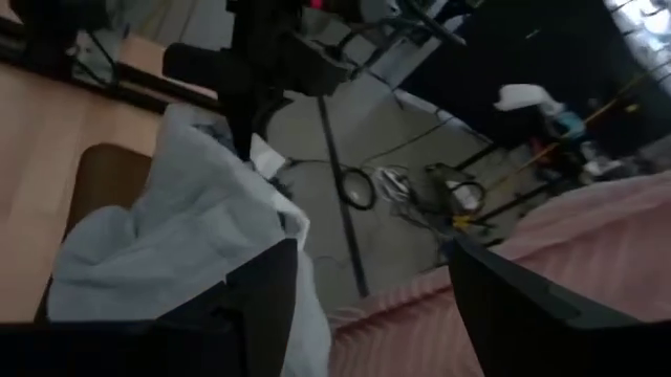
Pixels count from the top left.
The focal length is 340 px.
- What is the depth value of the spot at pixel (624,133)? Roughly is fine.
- 2.1 m
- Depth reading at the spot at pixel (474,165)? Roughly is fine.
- 3.3 m
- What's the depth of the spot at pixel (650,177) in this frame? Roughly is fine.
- 0.8 m
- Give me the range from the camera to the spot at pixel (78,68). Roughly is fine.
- 0.5 m
